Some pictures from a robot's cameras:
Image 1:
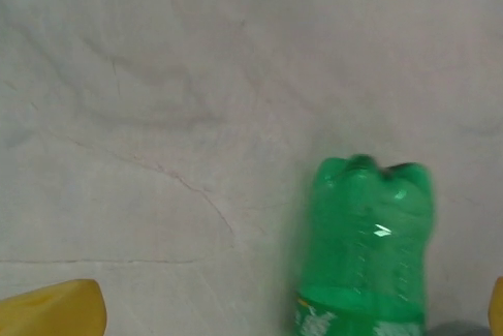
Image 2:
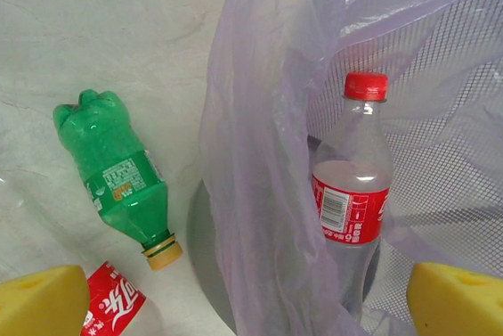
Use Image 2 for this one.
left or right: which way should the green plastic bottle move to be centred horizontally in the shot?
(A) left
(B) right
(B) right
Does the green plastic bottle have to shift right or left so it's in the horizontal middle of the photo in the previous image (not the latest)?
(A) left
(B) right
(A) left
